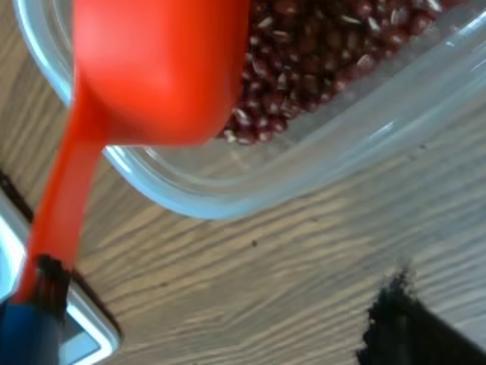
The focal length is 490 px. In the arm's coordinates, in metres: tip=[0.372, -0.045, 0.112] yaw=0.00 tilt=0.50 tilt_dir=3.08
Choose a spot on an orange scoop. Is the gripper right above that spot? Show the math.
Orange scoop: at (161, 0)
Spot straight below the gripper: (308, 195)
Error right in the image ≈ -0.032 m
Error up in the image ≈ 0.052 m
Image right, in the arm's axes = (cos(yaw), sin(yaw)) = (cos(0.00), sin(0.00)) = (1.000, 0.000)
Image up, in the arm's axes = (-sin(yaw), cos(yaw)) = (0.000, 1.000)
Move = error right × image right + error up × image up = -0.032 × (1.000, 0.000) + 0.052 × (0.000, 1.000) = (-0.032, 0.052) m
Target = tip + move = (0.372, -0.045) + (-0.032, 0.052) = (0.340, 0.007) m
Length of the move = √((-0.032)² + 0.052²) = 0.061 m
Lined up (within 0.02 m)? 0.061 ≥ 0.02, so no
